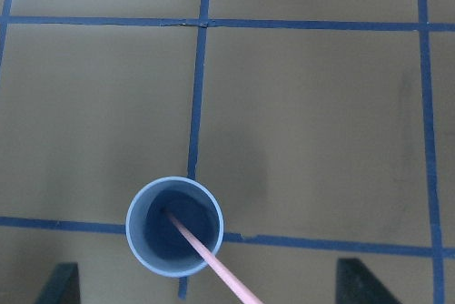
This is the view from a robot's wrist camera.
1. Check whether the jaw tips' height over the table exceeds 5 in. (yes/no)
Yes
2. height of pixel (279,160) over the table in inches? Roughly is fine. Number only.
0
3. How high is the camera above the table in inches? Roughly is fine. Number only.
18
